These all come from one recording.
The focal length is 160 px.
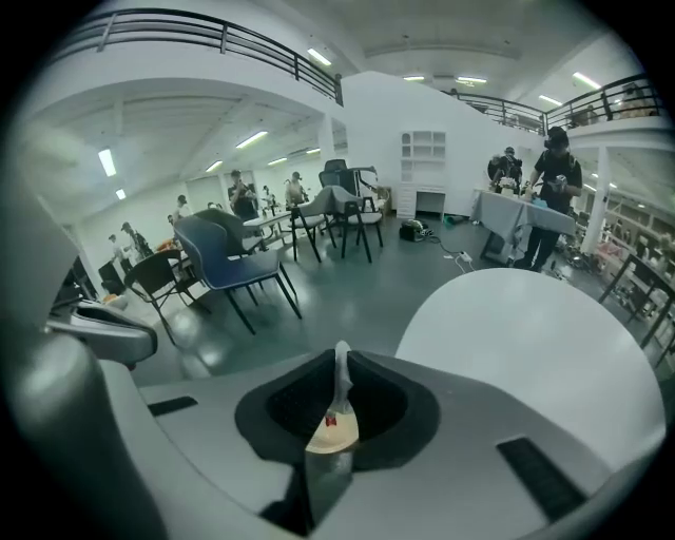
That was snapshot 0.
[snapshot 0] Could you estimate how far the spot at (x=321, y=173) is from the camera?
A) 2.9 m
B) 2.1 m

B) 2.1 m

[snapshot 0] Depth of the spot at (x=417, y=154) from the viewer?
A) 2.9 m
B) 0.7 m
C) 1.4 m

A) 2.9 m

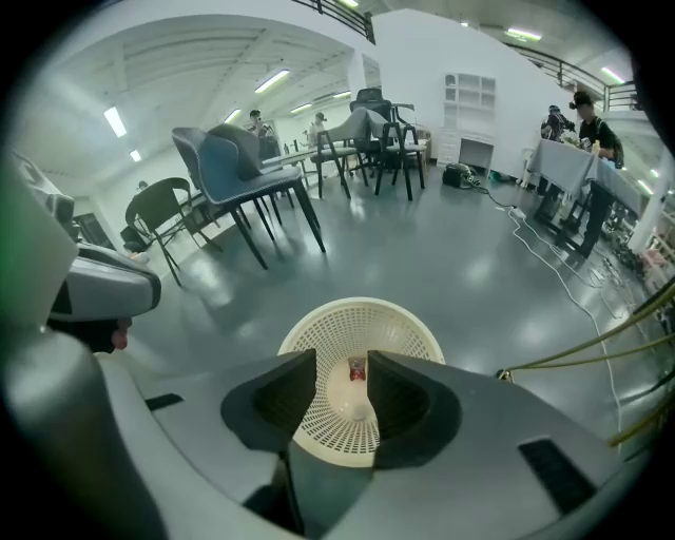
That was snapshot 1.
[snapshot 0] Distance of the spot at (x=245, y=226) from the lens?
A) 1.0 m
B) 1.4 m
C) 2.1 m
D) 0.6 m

C) 2.1 m

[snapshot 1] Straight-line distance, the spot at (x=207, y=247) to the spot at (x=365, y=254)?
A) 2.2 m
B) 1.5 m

B) 1.5 m

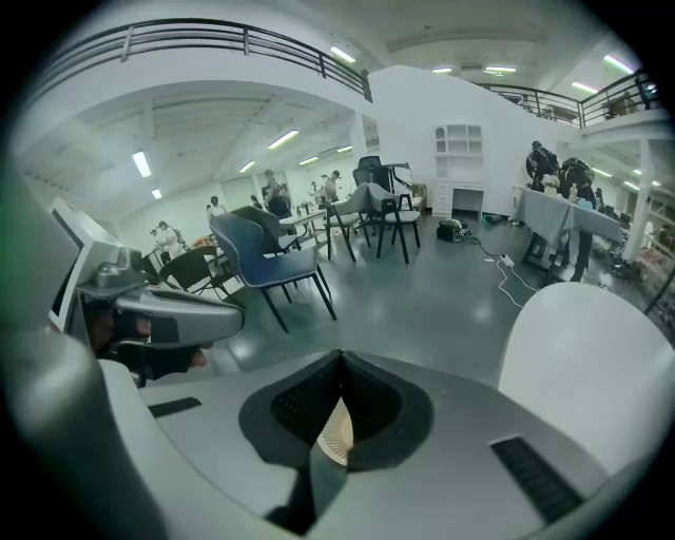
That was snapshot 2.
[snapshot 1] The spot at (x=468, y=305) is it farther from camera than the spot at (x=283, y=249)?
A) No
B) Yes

A) No

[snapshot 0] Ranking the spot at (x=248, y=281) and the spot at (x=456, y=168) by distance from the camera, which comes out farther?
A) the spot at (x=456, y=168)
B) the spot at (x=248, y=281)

A) the spot at (x=456, y=168)

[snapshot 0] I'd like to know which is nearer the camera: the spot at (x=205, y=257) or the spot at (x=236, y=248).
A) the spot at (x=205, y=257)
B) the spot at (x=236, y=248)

A) the spot at (x=205, y=257)

